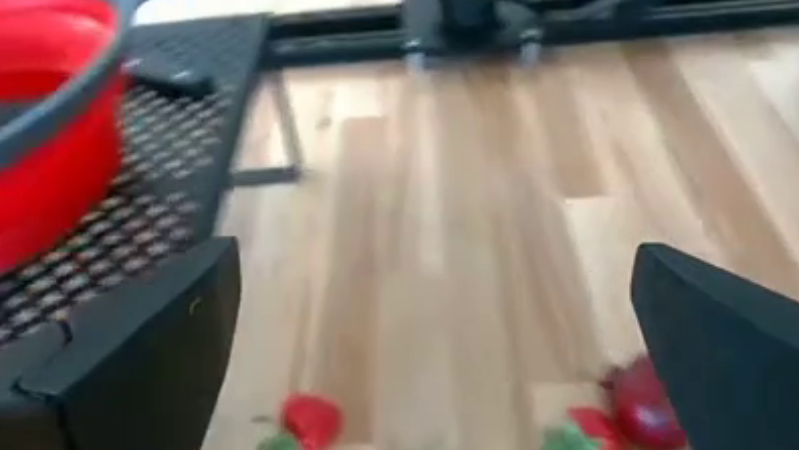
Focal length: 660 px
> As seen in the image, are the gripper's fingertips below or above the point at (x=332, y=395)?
above
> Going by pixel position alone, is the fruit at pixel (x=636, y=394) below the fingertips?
yes
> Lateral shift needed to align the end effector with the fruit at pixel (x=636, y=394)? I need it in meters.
0.117 right
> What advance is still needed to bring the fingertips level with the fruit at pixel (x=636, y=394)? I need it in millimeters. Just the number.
173
